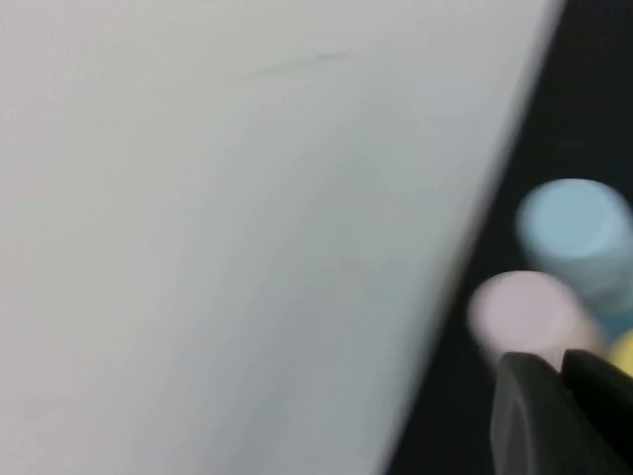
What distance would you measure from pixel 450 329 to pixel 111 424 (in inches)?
14.16

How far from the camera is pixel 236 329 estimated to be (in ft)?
1.28

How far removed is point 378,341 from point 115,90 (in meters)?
0.31

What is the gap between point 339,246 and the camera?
1.455 feet

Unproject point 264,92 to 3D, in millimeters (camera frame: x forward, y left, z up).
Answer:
(350, 32, 87)

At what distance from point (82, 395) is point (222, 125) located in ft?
0.53

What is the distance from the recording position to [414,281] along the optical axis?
1.762 ft

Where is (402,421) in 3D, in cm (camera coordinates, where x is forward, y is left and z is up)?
(57.9, -8.0, -17.1)

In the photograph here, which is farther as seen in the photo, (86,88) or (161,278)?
(161,278)

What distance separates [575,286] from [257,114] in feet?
0.77

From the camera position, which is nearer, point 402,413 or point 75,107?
point 75,107

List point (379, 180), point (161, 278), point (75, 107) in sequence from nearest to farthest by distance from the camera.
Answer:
point (75, 107)
point (161, 278)
point (379, 180)

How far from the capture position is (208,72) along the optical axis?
319 mm

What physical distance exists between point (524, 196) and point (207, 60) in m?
0.38

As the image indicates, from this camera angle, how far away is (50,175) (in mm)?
275

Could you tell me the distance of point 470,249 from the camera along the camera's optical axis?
0.60 metres

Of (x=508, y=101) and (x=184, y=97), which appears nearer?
(x=184, y=97)

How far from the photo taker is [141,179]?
0.31 metres

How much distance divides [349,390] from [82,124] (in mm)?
313

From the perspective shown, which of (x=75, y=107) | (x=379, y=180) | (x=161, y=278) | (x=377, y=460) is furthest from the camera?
(x=377, y=460)

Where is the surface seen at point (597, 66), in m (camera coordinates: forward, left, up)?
(0.598, -0.274, 0.174)

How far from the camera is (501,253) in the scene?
57.7 centimetres

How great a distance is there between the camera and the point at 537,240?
1.348ft
